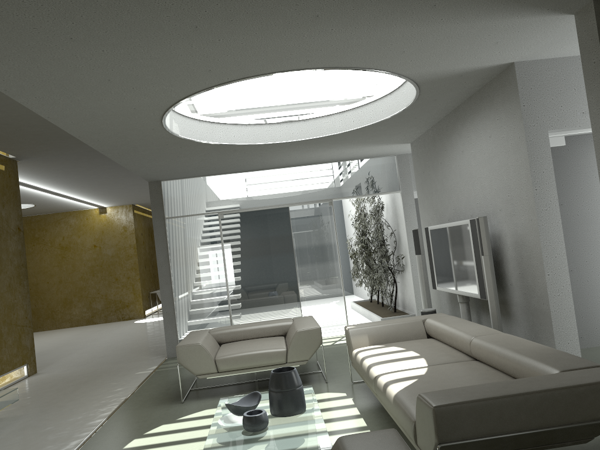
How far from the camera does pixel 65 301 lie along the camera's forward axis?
1473cm

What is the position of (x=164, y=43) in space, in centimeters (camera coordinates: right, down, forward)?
(-82, -109, 313)

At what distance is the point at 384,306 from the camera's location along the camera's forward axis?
32.6 ft

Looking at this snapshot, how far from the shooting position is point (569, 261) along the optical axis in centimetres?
441

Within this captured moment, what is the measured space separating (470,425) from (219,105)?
13.3 feet

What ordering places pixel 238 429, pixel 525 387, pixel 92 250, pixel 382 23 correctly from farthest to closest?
pixel 92 250
pixel 238 429
pixel 382 23
pixel 525 387

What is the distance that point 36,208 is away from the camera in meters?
13.6

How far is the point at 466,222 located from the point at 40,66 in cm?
389

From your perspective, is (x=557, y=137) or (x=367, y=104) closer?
(x=557, y=137)

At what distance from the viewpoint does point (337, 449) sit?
209cm

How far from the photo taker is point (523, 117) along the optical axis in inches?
168

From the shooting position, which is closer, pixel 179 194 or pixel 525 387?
pixel 525 387

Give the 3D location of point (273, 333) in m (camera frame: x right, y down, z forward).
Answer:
(-0.31, 1.24, 5.98)

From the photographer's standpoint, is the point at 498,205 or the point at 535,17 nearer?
the point at 535,17

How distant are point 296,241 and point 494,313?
399 centimetres

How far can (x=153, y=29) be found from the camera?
293 cm

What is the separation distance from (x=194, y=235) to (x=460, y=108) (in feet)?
14.4

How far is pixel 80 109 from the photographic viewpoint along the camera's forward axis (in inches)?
164

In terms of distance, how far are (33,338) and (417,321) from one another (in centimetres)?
607

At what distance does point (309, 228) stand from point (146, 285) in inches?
356

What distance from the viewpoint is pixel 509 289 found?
4.88 meters

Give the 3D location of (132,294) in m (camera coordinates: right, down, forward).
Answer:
(-4.79, 1.99, 14.86)

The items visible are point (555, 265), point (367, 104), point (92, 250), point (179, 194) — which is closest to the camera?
point (555, 265)
